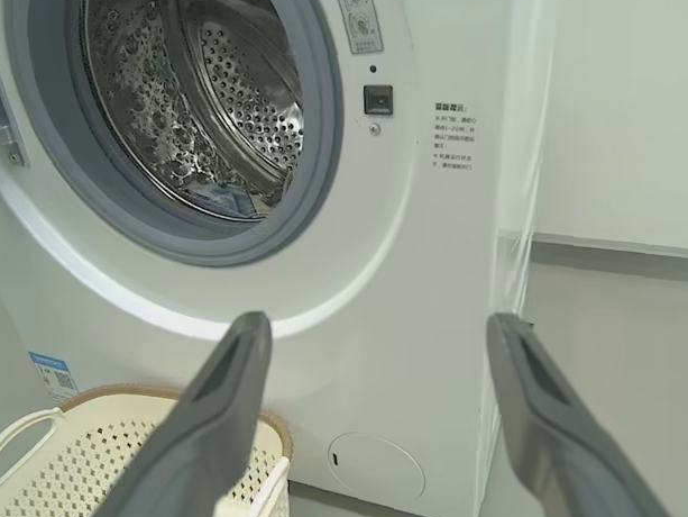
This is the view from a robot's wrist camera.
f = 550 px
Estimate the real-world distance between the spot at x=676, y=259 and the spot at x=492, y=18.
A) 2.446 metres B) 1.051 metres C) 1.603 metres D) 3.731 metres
B
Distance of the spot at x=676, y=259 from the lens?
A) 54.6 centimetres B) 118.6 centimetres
B
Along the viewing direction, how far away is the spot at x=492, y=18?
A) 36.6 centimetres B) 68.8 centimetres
A
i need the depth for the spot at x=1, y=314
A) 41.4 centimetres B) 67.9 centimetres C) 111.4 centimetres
C
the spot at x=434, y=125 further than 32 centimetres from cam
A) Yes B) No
A
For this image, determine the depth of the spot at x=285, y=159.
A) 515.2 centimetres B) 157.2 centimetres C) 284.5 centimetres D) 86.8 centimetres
D
